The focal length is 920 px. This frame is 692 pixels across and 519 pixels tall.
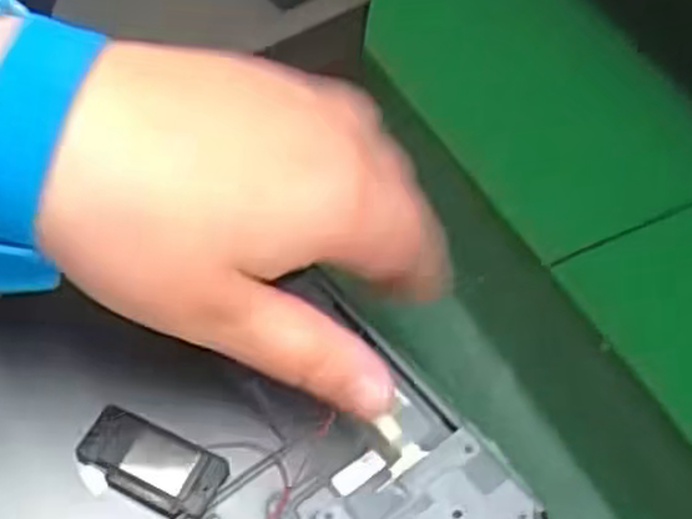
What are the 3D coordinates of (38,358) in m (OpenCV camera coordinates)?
(-0.090, 0.029, 0.264)

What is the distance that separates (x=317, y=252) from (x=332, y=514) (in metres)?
0.072

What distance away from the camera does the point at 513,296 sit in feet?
1.164

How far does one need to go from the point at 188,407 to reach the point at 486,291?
138 millimetres

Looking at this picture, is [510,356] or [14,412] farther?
[510,356]

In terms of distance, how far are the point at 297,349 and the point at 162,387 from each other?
2.24 inches

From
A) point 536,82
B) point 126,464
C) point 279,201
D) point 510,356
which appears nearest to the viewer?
point 279,201

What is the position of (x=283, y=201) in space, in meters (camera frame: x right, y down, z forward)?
(-0.014, -0.013, 0.214)

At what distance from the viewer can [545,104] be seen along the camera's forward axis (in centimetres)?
48.6

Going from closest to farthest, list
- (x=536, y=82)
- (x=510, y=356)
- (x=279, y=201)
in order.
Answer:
(x=279, y=201)
(x=510, y=356)
(x=536, y=82)

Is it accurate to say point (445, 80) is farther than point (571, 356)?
Yes

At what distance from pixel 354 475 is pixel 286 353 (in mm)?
47

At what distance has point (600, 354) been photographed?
1.130 feet

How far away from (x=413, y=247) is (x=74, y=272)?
91mm

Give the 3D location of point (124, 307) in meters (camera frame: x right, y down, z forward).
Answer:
(-0.054, 0.012, 0.221)

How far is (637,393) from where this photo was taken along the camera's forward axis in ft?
1.111

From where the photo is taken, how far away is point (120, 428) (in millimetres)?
253

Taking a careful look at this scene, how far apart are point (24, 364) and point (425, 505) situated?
0.397 ft

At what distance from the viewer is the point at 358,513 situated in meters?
0.244

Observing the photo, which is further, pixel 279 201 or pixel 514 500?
pixel 514 500

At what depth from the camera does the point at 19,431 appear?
0.252m

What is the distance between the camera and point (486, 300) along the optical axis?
1.155 ft

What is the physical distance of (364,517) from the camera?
0.799 ft
